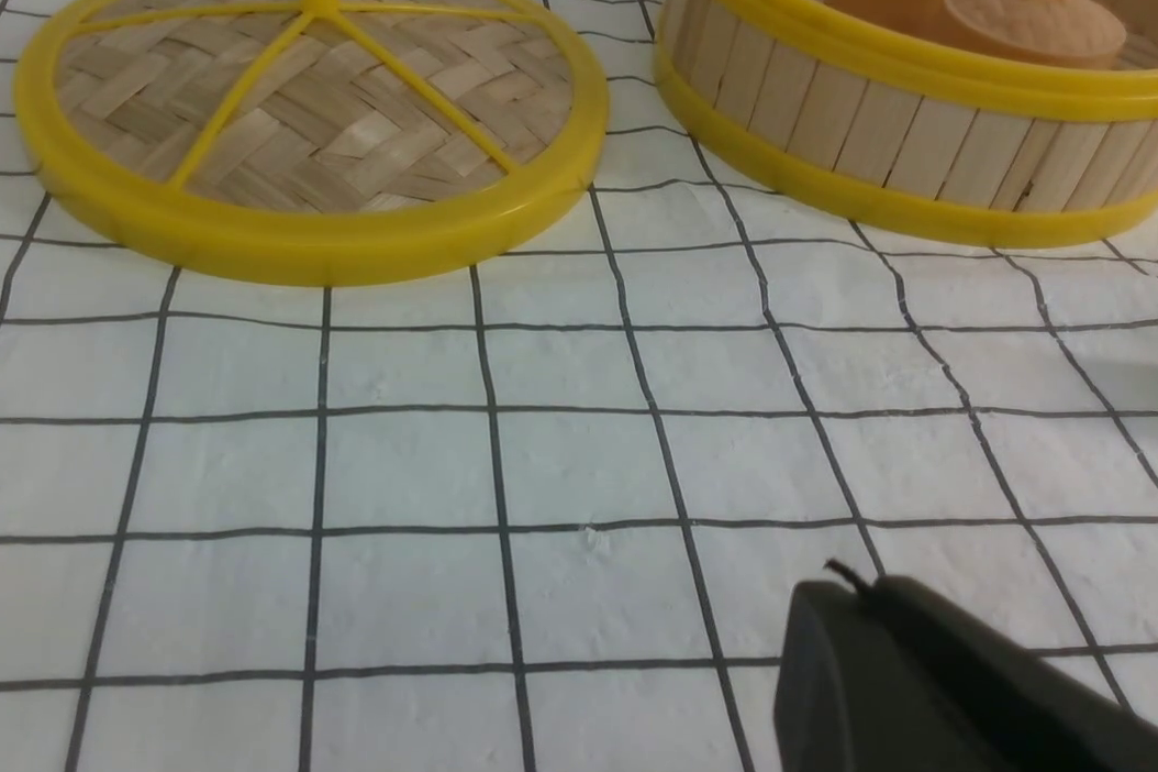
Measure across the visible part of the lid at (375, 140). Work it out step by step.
Real size ≈ 19.9 cm
Endpoints: (25, 140), (602, 140)
Size in the image = 602 - 25 = 577 px
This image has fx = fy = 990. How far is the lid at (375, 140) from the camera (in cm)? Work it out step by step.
Depth = focal length × real size / size in the image = 990 × 19.9 / 577 = 34.1 cm
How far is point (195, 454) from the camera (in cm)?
26.3
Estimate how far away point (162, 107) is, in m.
0.334
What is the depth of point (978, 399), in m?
0.305
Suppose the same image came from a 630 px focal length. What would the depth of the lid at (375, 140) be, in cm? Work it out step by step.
Depth = focal length × real size / size in the image = 630 × 19.9 / 577 = 21.7 cm
